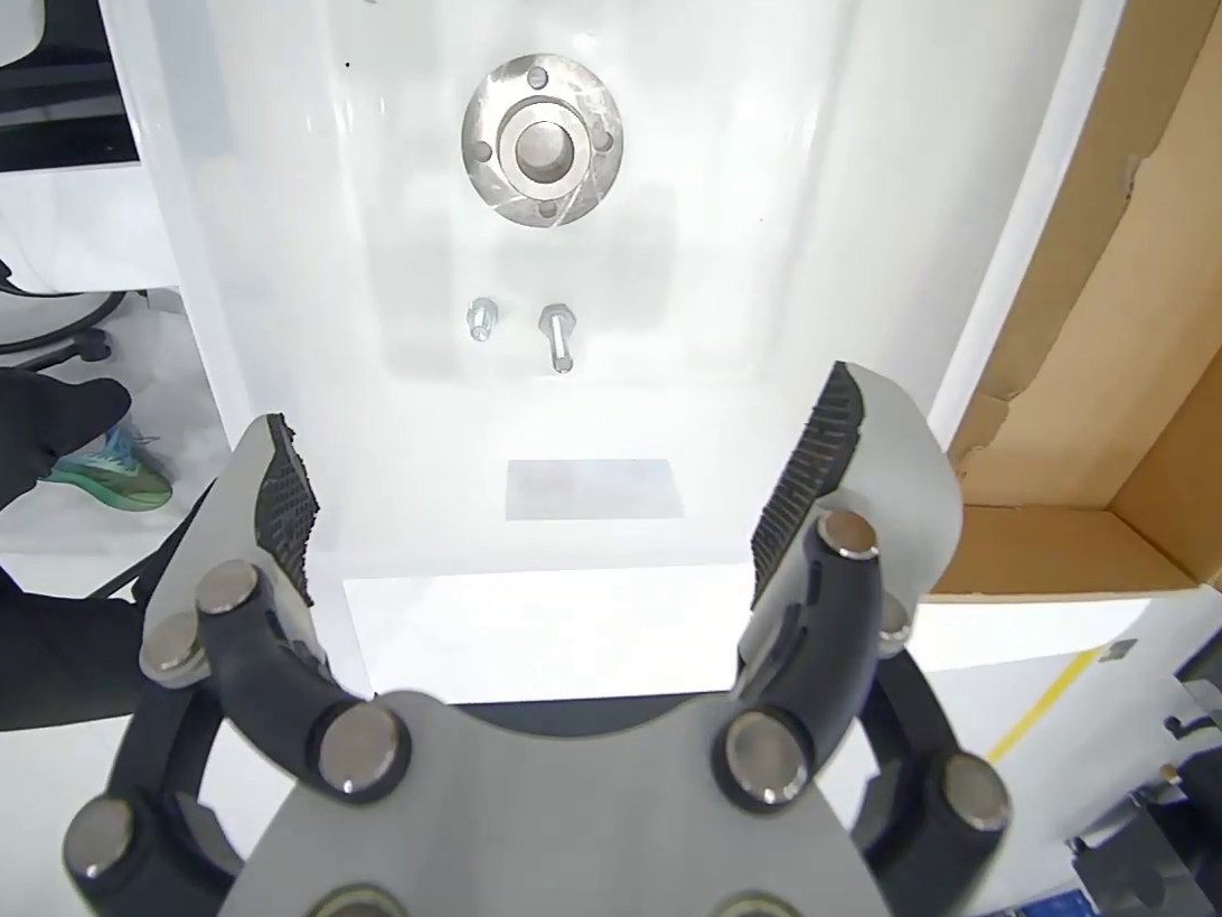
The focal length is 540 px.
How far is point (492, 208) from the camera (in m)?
0.20
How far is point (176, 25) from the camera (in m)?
0.16
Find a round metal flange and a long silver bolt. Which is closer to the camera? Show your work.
Round metal flange: pixel (543, 136), depth ≈ 17.0 cm
Long silver bolt: pixel (557, 320), depth ≈ 22.0 cm
Compare the depths: 17.0 < 22.0
Closer to the camera: round metal flange
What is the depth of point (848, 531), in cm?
8.0
